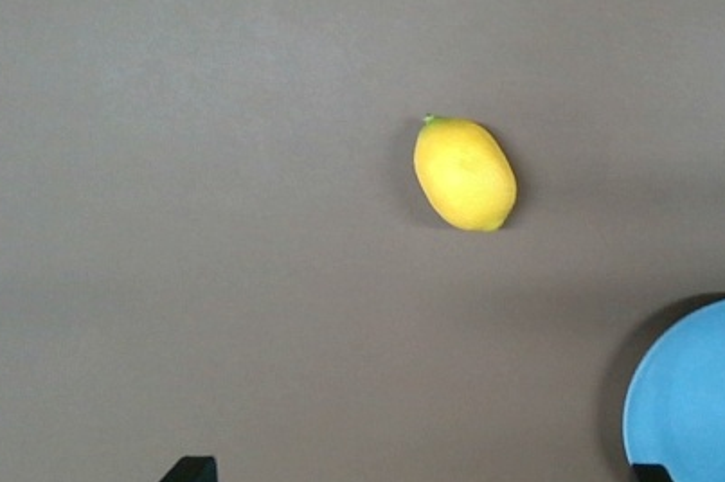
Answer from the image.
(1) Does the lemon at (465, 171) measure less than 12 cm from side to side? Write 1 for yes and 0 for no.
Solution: 1
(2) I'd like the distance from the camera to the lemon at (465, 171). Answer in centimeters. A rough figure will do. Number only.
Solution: 47
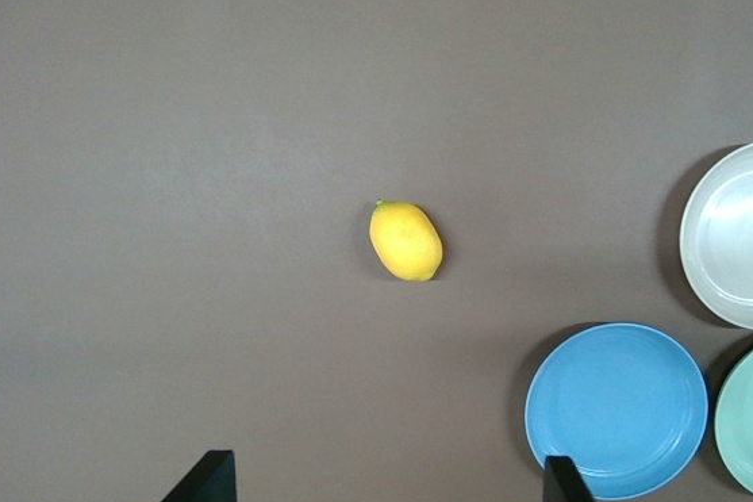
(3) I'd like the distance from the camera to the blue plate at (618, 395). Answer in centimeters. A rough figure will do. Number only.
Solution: 58
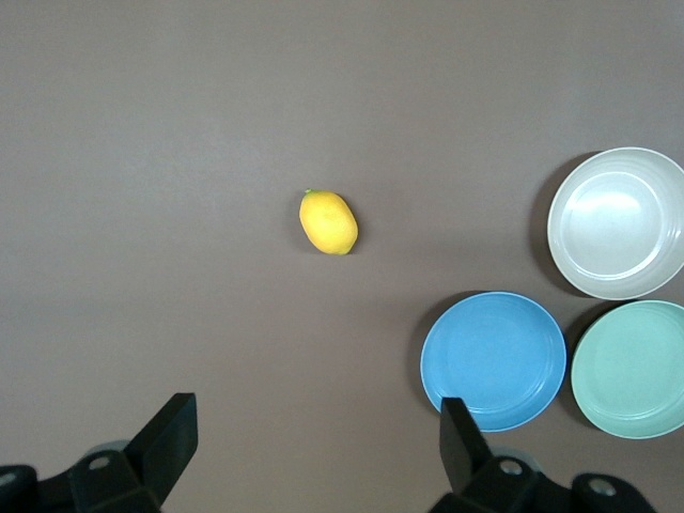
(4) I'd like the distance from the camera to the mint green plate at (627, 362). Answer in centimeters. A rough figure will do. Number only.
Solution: 57
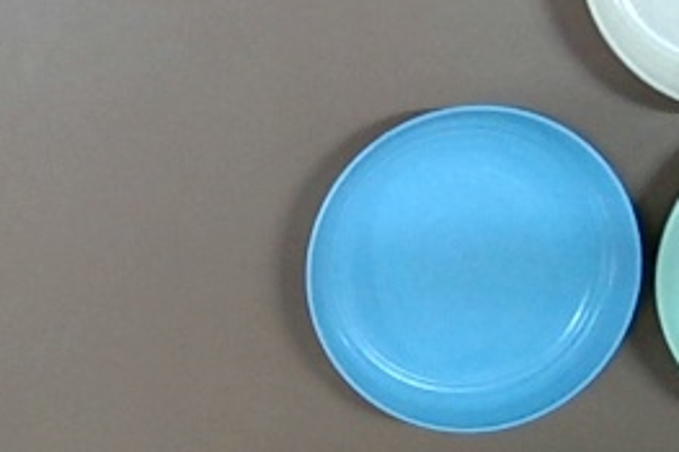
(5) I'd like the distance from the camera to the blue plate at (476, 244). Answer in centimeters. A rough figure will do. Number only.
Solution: 60
